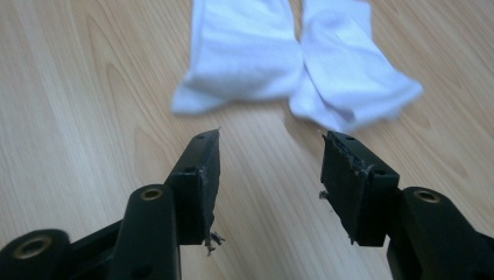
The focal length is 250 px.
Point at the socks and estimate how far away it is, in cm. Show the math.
Pixel: (291, 57)
Opposite edges: (192, 48), (399, 71)
Apparent size = sqrt((399 - 192)^2 + (71 - 48)^2) = 208 px
Physical size ≈ 17.7 cm
Distance from the camera = focal length * physical size / apparent size = 250 * 17.7 / 208 = 21.3 cm
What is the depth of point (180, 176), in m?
0.073
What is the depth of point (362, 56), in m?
0.219
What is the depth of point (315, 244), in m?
0.175
